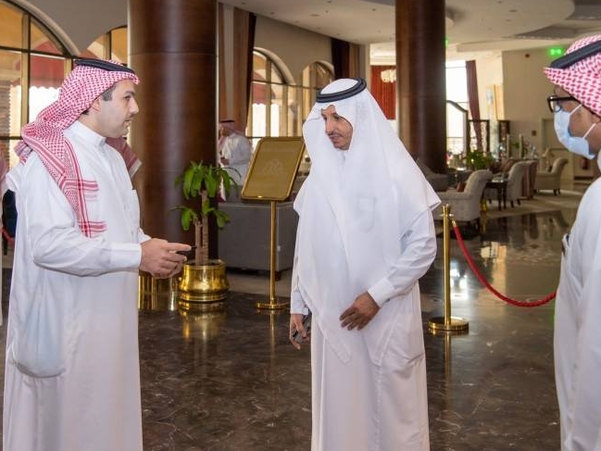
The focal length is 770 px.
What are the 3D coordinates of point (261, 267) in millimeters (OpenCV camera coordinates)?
(-436, 467, 8648)

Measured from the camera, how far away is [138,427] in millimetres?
2599

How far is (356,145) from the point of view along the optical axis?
2.80 metres

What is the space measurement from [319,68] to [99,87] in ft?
61.9

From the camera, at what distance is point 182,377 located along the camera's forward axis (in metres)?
4.83

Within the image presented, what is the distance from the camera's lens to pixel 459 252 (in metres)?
10.7

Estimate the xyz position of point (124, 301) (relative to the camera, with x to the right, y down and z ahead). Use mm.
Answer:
(-586, 253, 2567)

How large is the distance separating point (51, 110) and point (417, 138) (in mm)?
12944

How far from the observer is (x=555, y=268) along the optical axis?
915 centimetres

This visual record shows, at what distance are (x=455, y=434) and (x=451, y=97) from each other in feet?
90.3

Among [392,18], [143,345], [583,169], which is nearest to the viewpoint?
[143,345]

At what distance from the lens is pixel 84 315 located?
2.46 m

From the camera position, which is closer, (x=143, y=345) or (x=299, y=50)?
(x=143, y=345)

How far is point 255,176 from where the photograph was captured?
24.9 ft

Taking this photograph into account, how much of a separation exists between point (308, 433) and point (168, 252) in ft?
5.70

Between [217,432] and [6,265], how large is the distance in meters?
6.91

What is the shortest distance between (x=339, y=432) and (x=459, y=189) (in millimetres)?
10853

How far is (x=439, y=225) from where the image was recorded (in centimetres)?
1344

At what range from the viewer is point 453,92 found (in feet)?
98.5

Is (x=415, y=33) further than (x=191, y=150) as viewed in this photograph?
Yes

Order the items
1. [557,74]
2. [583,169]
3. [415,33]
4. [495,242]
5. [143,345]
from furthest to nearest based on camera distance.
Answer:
[583,169]
[415,33]
[495,242]
[143,345]
[557,74]

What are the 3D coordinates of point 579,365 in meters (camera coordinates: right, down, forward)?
(0.60, 0.30, 1.66)

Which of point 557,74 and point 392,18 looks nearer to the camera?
point 557,74
